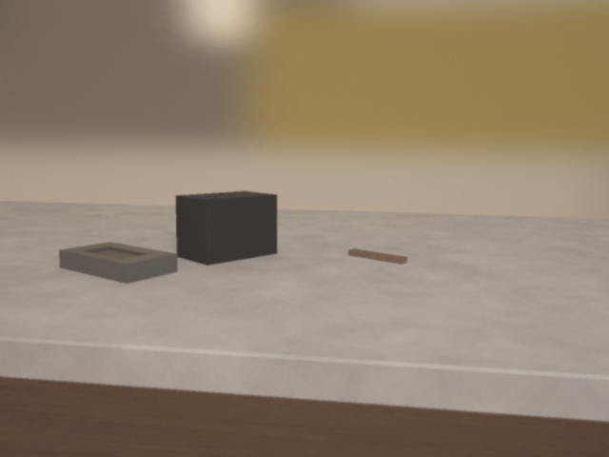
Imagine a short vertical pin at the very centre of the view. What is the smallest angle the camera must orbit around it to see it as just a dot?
Approx. 81°
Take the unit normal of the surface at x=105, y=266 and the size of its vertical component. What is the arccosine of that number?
Approx. 90°
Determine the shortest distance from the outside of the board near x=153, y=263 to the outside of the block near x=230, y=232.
Approx. 0.041 metres
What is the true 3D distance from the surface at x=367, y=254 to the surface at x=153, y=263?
Approx. 0.249 metres
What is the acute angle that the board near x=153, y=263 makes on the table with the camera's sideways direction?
Approx. 35°
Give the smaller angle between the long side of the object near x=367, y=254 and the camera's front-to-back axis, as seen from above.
Approx. 50°
